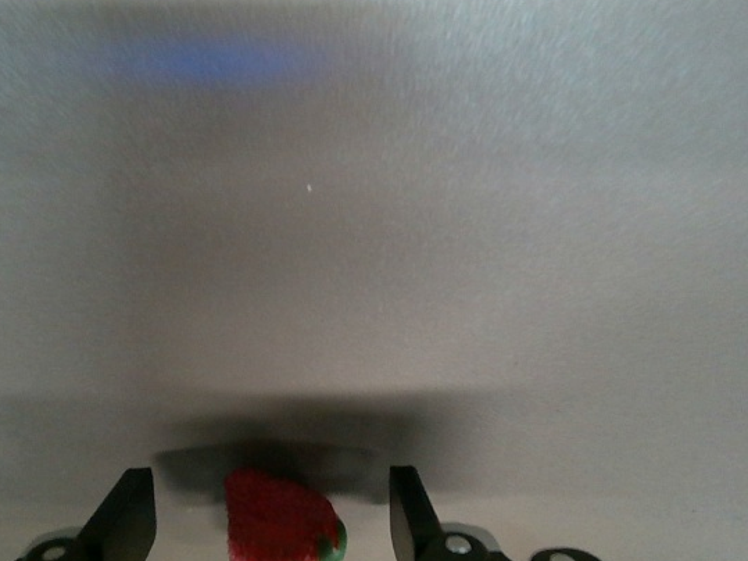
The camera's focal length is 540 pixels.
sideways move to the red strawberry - 0.5 cm right.
